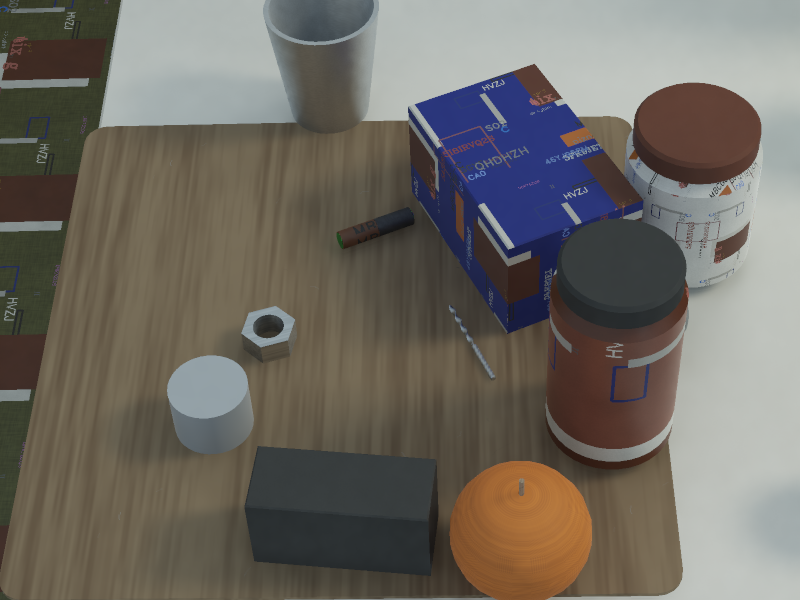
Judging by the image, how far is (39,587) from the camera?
2.704 ft

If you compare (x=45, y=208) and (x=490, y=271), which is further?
(x=45, y=208)

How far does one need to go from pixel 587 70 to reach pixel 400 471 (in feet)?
1.180

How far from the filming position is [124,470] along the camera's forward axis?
34.20 inches

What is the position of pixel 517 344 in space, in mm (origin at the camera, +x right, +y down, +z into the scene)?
(62, 24, 914)

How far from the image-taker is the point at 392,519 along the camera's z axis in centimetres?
78.7

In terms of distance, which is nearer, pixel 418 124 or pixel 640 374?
pixel 640 374

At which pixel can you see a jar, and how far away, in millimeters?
(698, 173), 868 millimeters

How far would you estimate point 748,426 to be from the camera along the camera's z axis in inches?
34.44

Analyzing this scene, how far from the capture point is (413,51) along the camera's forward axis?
3.545 feet

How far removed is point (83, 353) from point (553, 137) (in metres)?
0.277

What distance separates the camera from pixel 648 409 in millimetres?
820

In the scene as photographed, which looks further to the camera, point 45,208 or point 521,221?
point 45,208

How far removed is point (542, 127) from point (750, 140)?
0.115m

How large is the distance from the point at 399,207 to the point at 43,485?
0.856ft

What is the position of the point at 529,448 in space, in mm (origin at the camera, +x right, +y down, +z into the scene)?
(65, 75, 868)

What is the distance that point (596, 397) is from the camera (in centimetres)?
81.0

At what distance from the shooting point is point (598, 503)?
844 mm
